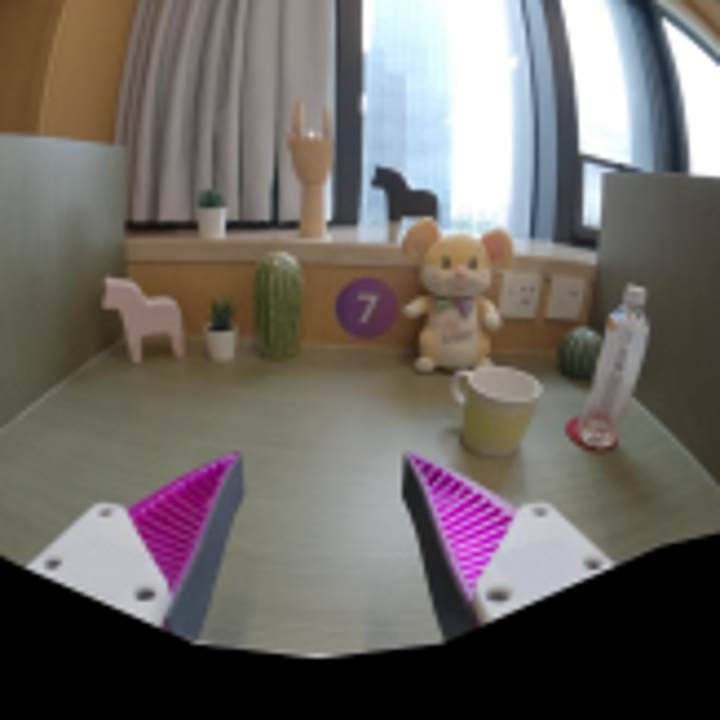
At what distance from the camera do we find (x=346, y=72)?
94.7 cm

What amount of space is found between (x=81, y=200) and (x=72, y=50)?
56.0 cm

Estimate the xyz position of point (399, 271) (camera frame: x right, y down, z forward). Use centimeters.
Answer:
(7.5, -16.0, 69.7)

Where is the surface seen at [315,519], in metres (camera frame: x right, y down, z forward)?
(-0.039, 0.154, 0.348)

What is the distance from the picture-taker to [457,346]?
640mm

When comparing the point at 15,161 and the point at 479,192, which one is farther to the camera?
the point at 479,192

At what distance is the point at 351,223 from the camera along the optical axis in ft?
3.745

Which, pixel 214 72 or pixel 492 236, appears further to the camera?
pixel 214 72

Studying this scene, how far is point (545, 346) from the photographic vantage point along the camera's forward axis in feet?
2.487

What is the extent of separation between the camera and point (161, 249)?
2.221ft

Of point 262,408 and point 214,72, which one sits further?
point 214,72

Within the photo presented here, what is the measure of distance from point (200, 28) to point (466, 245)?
0.929m

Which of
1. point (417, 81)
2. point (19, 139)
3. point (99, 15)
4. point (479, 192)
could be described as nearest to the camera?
point (19, 139)

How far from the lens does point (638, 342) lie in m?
0.384

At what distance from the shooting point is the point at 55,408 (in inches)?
17.14

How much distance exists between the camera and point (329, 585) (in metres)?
0.277

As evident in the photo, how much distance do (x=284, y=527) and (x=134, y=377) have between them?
398 millimetres

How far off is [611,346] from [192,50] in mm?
1135

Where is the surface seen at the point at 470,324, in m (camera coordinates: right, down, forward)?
(0.188, -0.056, 0.637)

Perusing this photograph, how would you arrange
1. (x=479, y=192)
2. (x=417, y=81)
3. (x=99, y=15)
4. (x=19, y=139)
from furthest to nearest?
1. (x=479, y=192)
2. (x=417, y=81)
3. (x=99, y=15)
4. (x=19, y=139)

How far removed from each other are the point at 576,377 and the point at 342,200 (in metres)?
0.840

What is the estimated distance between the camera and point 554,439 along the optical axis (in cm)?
47.6

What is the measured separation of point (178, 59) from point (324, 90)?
0.414 metres
